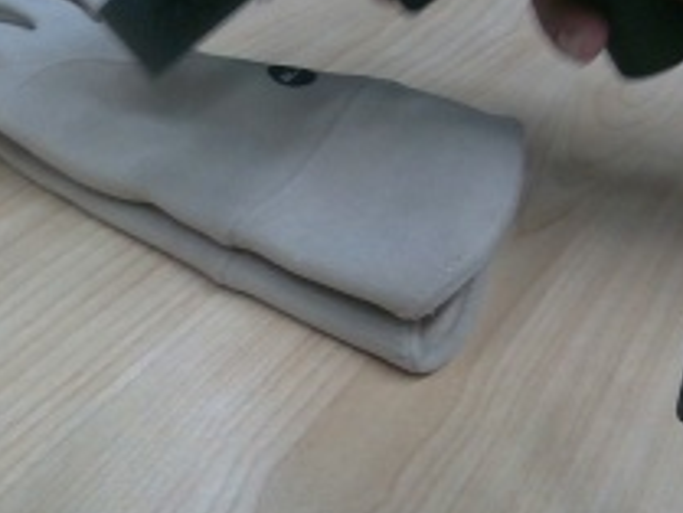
depth reading for point column 478, row 259 (inches) = 6.8
point column 263, row 109 z distance from camera (inches) = 8.1
d(point column 495, row 263, point column 478, row 259) (inches) = 1.3
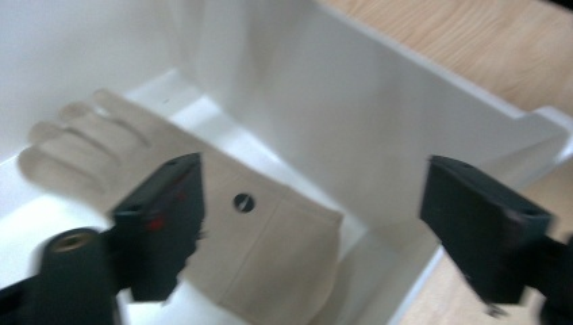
depth reading for point column 527, row 195 (inches) = 10.0
point column 75, row 191 z distance from camera (inches) = 8.1
d(point column 527, row 195, point column 366, row 111) (inches) = 7.6
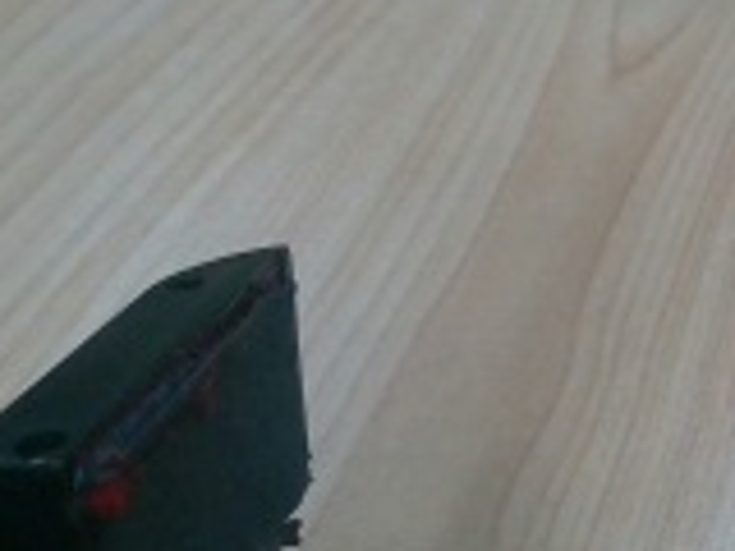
depth reading for point column 25, row 107 (inches) = 7.2
point column 576, row 296 z distance from camera (inches) = 6.0
d(point column 144, row 369, point column 25, row 107) (inches) = 4.6
